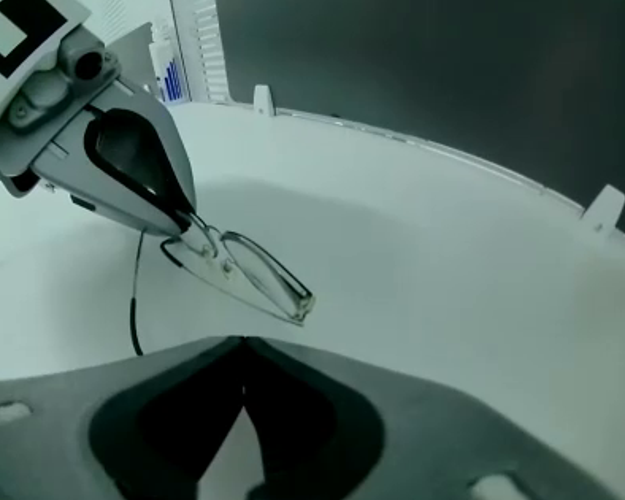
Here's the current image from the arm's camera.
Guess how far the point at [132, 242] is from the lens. approx. 188 mm
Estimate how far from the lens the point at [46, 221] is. approx. 196 mm
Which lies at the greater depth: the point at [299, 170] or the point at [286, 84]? the point at [286, 84]
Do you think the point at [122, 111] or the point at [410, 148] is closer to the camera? the point at [122, 111]
